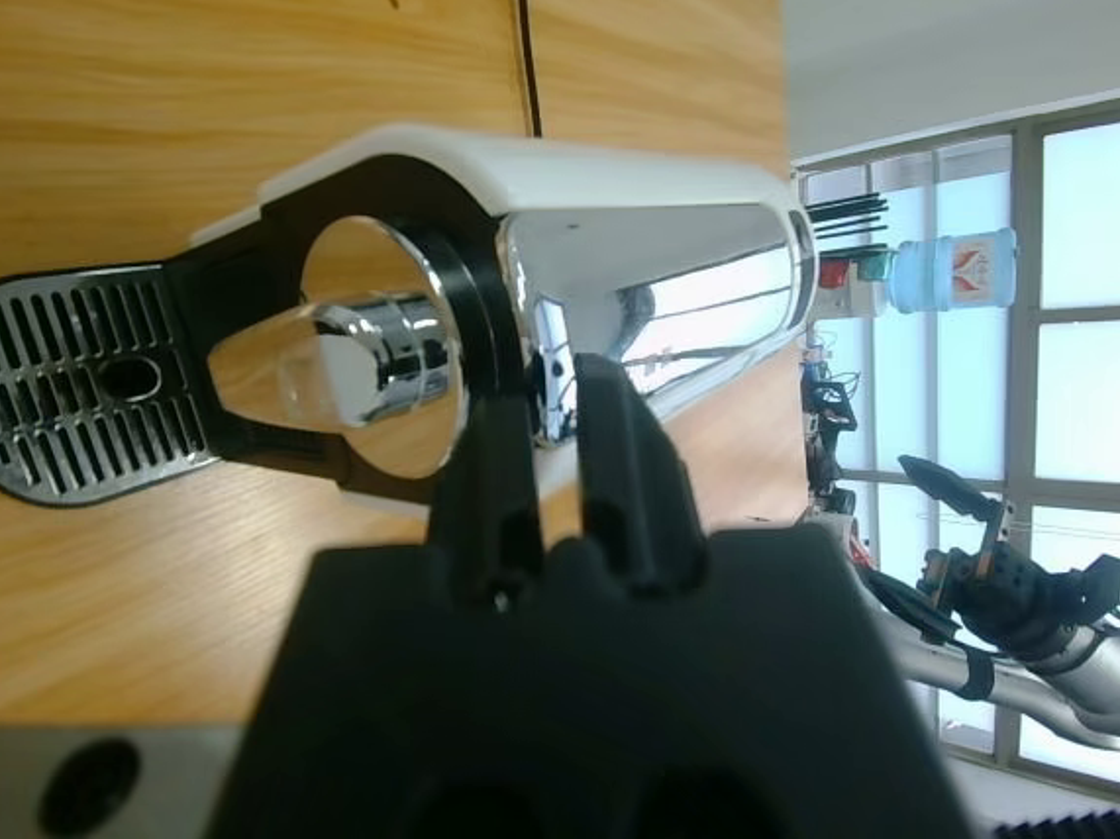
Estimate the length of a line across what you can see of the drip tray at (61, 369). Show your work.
Actual size ≈ 8.3 cm
Opposite edges: (38, 278), (100, 500)
Size in pixels = √((100 - 38)² + (500 - 278)²) = 230 px
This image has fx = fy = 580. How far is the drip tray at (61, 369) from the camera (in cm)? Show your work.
Depth = focal length · actual size / size in pixels = 580 · 8.3 / 230 = 20.9 cm
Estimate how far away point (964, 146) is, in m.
2.132
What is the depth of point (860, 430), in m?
2.619
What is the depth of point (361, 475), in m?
0.184
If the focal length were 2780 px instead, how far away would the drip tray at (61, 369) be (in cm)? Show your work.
Depth = focal length · actual size / size in pixels = 2780 · 8.3 / 230 = 100.3 cm
